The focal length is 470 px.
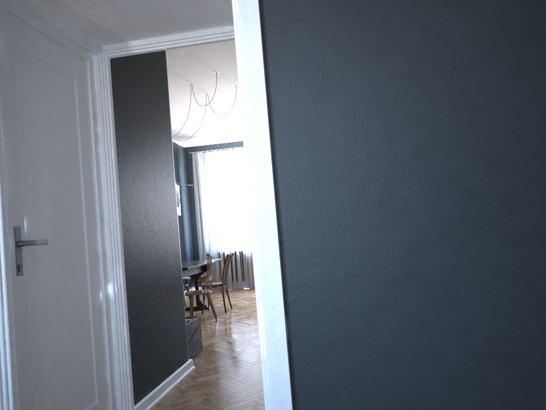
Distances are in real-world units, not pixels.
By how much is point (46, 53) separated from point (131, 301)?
59.0 inches

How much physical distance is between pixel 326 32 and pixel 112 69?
1.82 meters

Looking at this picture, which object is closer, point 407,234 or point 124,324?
point 407,234

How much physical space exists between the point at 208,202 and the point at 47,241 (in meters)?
7.35

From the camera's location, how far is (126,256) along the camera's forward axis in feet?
9.68

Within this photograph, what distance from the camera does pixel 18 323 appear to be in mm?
1984

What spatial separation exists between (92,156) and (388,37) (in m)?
1.81

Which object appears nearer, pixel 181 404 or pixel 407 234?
pixel 407 234

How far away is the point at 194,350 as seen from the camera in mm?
4245

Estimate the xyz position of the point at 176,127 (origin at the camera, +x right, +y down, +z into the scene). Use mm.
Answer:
(-1672, -1469, 8212)

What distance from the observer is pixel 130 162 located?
3126mm

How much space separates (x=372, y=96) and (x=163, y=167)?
7.89 feet

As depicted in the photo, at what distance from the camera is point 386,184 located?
160 cm

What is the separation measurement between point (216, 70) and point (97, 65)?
2925mm

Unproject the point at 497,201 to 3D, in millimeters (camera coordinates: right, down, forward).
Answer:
(732, -36, 1540)

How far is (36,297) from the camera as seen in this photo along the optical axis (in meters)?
2.12

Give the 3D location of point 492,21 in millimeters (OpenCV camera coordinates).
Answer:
(723, -630, 1558)

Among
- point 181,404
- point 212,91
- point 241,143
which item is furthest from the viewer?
point 241,143

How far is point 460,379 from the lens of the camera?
1.54 metres

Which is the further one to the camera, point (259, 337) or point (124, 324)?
point (124, 324)

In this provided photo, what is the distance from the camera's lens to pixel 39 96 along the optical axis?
7.47 ft

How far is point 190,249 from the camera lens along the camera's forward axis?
955 centimetres

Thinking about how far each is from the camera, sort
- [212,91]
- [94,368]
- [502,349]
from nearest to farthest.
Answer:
1. [502,349]
2. [94,368]
3. [212,91]
